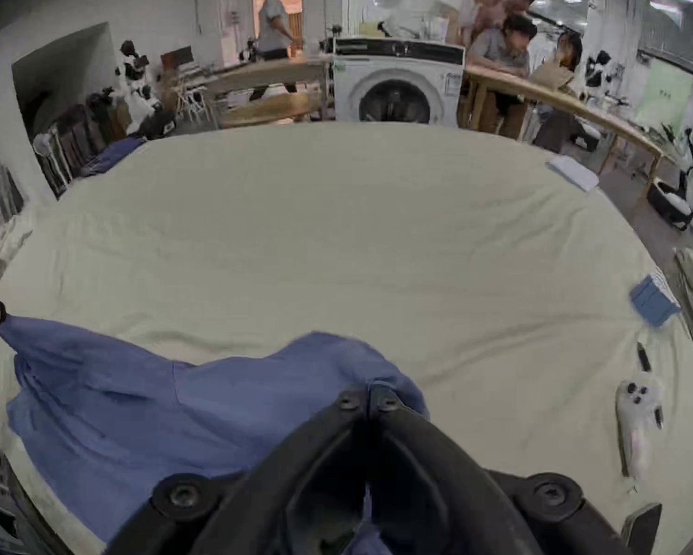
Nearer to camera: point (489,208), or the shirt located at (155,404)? The shirt located at (155,404)
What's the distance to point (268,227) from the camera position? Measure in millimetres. 386 mm
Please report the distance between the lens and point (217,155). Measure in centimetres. 60.6 cm
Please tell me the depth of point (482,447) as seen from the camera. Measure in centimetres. 18.7 cm
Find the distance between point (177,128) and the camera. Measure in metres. 2.877 m
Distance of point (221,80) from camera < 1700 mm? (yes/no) Yes
